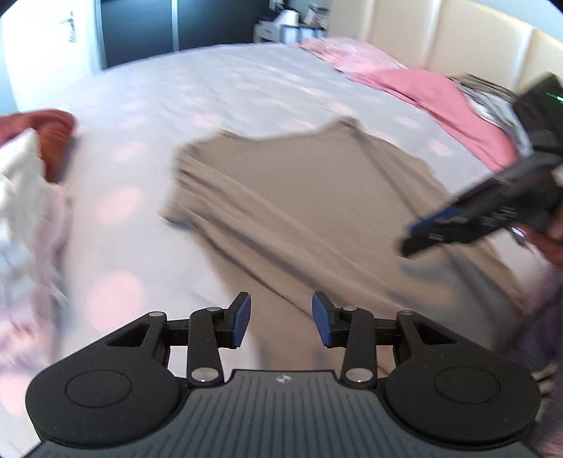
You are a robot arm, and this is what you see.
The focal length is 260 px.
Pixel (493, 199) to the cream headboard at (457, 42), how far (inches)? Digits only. 43.8
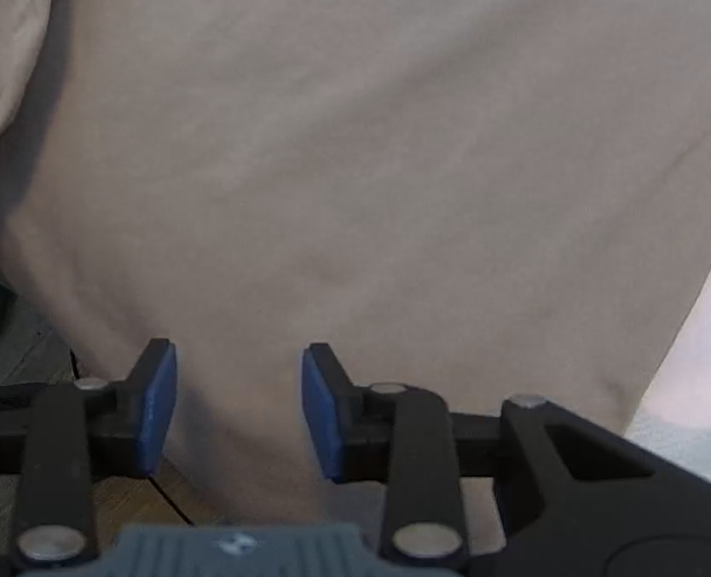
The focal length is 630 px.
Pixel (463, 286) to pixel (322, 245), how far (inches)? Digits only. 1.8
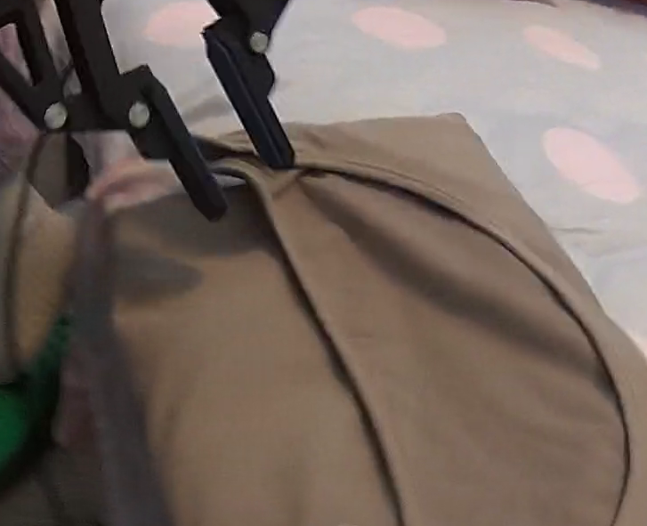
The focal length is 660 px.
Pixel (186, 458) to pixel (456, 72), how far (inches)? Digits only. 12.8
